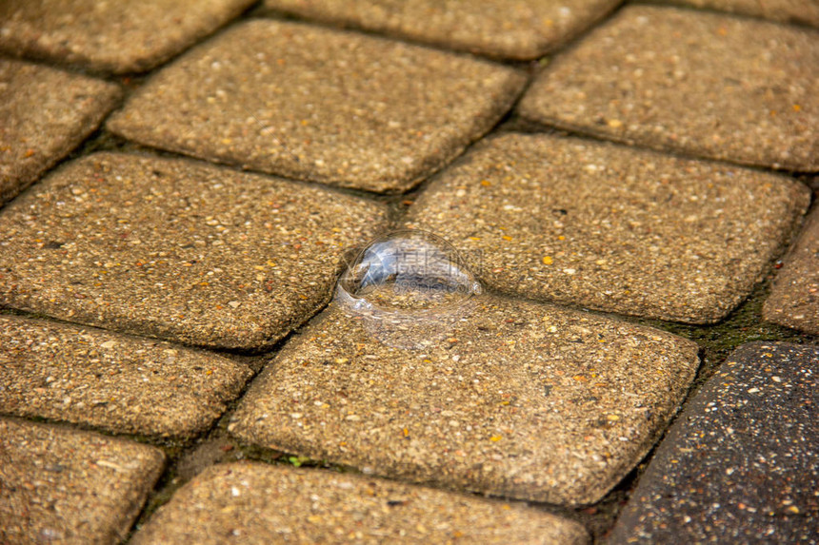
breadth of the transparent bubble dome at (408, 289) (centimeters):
3.9
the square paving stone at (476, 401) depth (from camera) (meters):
0.305
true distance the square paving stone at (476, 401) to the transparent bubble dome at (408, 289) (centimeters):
5.0
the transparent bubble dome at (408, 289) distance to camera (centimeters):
34.3
